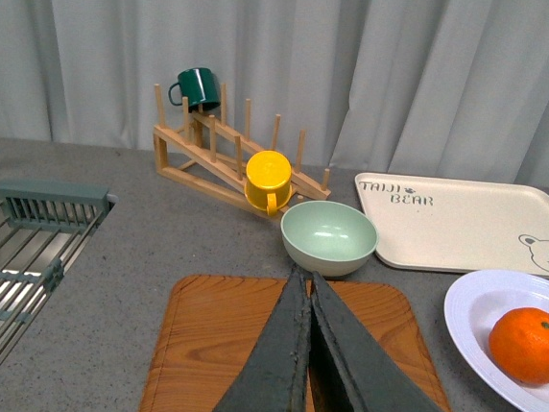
Depth of the spot at pixel (376,13) from the viewer, in centimeters?

64.5

Depth of the spot at pixel (11,364) from the viewer, in centimeters?

38.8

Depth of the sink at (14,264) from the viewer, in centimeters?

59.9

Depth of the spot at pixel (361,129) from the viewer, in centimeters?

76.2

